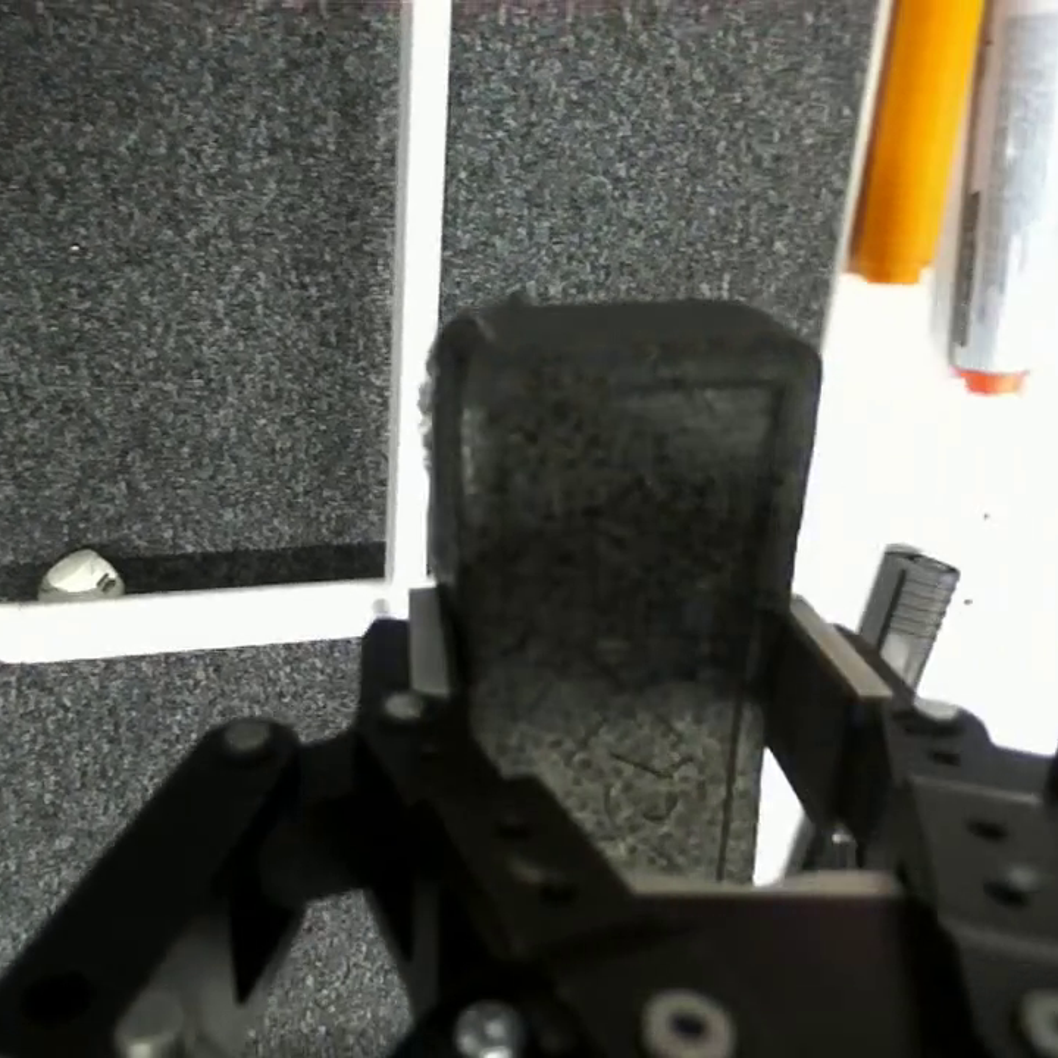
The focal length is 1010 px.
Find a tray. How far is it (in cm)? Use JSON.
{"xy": [1038, 588], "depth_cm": 26.6}
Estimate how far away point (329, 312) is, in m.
0.987
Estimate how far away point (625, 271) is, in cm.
105.4
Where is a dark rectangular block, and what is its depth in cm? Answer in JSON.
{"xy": [628, 457], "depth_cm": 14.5}
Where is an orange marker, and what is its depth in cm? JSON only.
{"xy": [914, 147], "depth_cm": 21.7}
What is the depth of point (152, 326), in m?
0.948
